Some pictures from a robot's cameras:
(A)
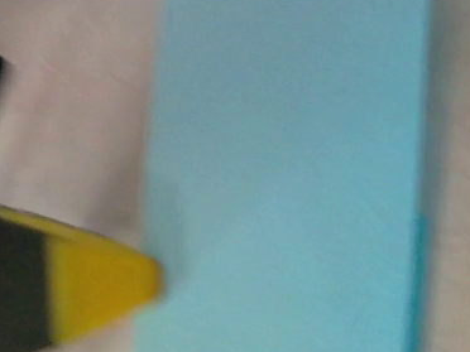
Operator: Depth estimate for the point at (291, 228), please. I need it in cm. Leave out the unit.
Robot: 17.3
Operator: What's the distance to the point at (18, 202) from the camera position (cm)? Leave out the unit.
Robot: 40.0
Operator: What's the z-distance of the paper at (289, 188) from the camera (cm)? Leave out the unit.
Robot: 17.5
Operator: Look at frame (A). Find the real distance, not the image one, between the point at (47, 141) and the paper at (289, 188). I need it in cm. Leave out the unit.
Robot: 25.9
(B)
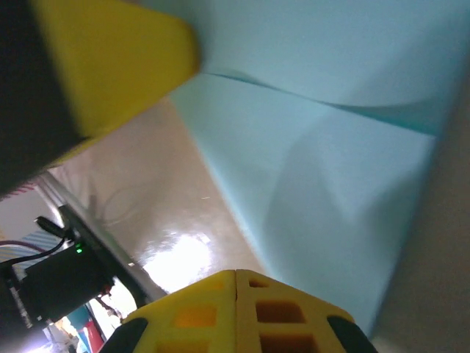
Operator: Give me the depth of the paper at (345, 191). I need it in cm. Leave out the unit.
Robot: 7.0
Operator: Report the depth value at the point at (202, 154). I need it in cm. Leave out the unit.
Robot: 10.8
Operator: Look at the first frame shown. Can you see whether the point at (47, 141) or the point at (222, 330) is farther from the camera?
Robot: point at (47, 141)
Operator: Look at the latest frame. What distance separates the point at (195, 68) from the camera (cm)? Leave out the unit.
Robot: 8.7
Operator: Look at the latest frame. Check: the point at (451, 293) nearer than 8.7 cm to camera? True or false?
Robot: true
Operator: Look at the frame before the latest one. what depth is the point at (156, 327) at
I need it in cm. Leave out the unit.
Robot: 18.5
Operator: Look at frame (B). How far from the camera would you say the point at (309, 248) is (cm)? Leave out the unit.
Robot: 8.6
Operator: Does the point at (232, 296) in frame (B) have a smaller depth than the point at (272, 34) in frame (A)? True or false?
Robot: true
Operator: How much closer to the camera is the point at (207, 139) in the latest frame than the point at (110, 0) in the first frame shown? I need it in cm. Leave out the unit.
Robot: 24.8
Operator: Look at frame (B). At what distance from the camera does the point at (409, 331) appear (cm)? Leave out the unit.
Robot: 7.2
